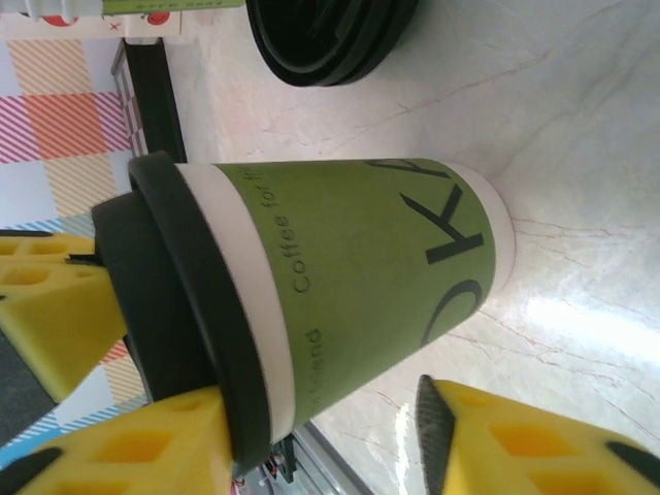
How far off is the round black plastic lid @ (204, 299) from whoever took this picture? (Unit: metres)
~0.078 m
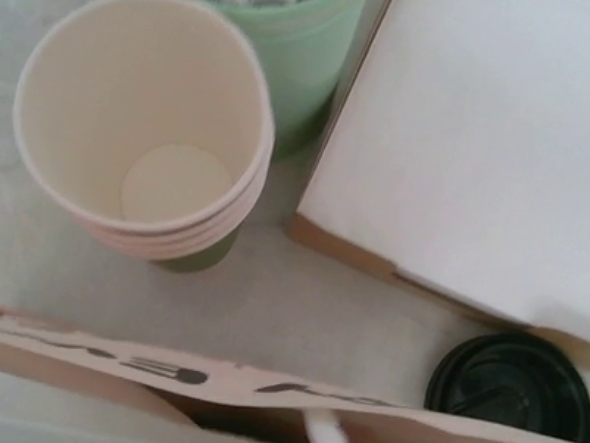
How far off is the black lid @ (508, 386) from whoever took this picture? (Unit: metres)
~0.322 m
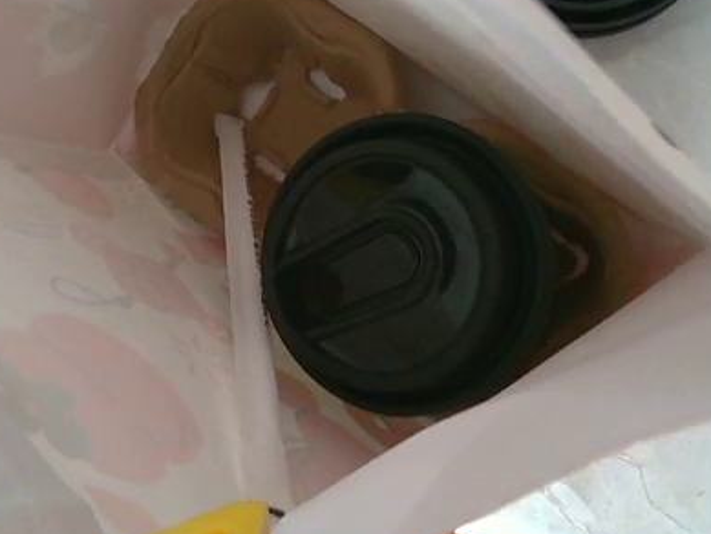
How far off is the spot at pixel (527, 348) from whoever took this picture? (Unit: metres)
~0.202 m
